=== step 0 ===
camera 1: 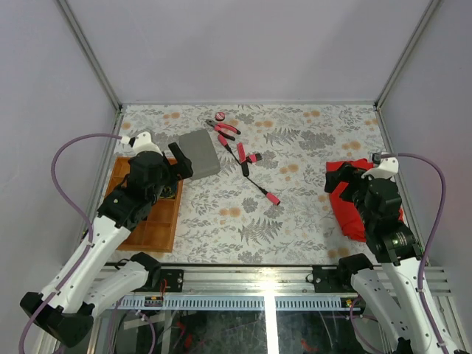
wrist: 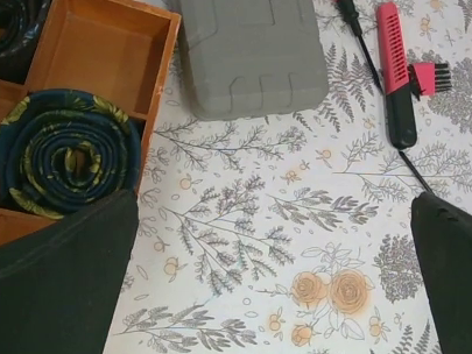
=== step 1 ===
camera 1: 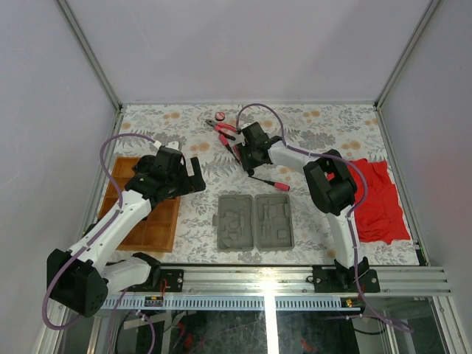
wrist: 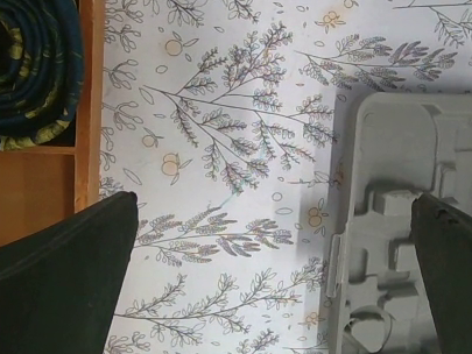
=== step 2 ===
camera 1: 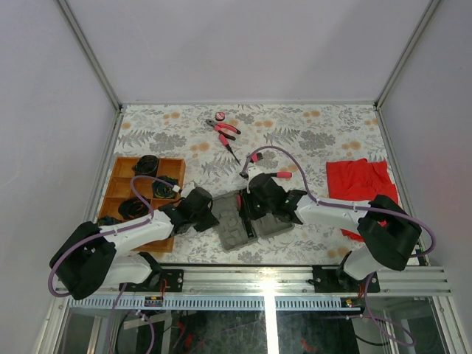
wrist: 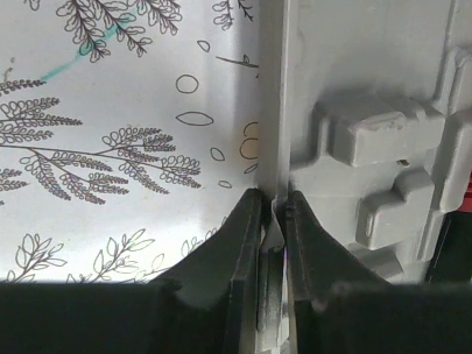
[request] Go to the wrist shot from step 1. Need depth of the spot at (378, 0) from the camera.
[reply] about 0.264 meters
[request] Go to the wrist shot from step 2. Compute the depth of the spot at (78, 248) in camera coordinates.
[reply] about 0.142 meters
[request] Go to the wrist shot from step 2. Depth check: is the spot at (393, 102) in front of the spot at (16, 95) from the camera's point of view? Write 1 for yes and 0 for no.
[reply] 0
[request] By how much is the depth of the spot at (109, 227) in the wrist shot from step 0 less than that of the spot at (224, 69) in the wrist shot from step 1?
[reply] 0.130 meters
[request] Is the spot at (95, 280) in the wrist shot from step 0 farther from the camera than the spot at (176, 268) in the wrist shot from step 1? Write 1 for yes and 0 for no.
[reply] 0
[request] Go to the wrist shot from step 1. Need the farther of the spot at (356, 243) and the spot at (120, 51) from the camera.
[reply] the spot at (356, 243)
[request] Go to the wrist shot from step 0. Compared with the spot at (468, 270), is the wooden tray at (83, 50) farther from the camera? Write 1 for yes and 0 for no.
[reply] 1
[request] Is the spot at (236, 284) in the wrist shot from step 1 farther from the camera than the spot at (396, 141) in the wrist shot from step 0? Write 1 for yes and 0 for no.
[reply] 0
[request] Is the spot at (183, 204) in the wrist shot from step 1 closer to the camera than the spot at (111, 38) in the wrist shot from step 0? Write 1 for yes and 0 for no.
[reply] 1
